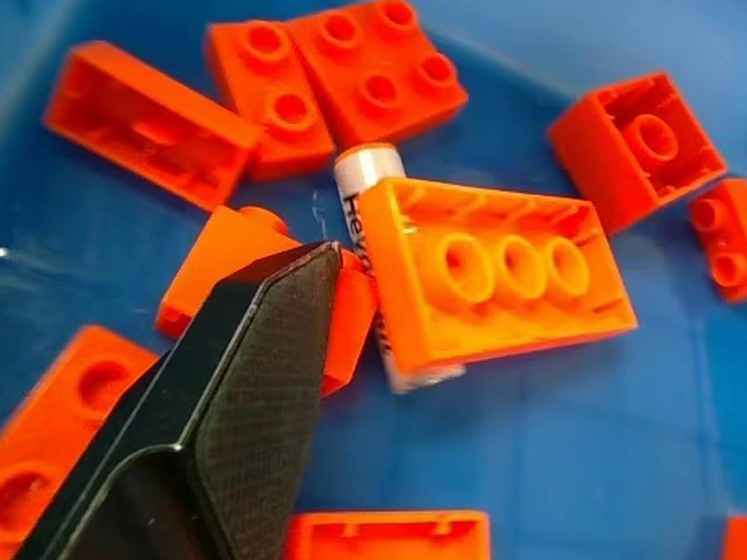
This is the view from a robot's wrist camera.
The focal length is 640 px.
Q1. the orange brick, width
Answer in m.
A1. 0.031 metres

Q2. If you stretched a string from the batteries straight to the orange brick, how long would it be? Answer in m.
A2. That's roughly 0.032 metres.

